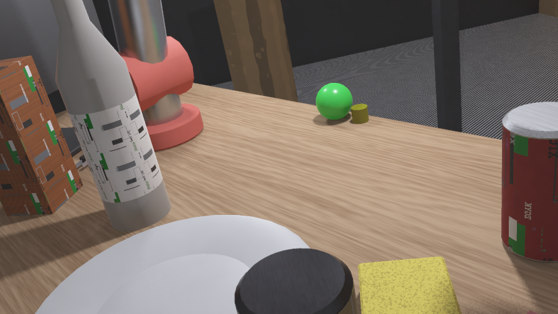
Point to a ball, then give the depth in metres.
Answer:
(334, 101), 0.755 metres

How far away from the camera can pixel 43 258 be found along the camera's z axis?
579 mm

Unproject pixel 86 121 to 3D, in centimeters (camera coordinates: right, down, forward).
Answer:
(-20.5, -3.8, 53.8)

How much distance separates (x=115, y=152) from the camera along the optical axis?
55.5 centimetres

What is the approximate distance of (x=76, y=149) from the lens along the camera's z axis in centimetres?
86.0

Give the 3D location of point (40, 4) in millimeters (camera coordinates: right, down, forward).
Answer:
(-424, -272, 900)

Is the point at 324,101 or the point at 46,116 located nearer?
the point at 46,116

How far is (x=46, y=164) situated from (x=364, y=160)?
0.418m

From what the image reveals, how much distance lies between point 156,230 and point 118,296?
95 mm

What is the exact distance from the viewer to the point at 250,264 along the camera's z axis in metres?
0.490

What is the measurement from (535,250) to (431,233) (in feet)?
0.314

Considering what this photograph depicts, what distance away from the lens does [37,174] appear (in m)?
0.653

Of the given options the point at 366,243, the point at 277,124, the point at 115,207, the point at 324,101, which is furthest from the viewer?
the point at 277,124

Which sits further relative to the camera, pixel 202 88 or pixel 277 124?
pixel 202 88

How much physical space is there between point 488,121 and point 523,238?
228.5 centimetres

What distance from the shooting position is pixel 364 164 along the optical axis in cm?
64.0

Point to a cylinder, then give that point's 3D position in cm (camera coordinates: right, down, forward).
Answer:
(359, 113), at (12.0, -6.4, 75.1)

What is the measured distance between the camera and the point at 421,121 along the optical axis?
267.2cm

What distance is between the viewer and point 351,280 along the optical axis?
0.273 meters
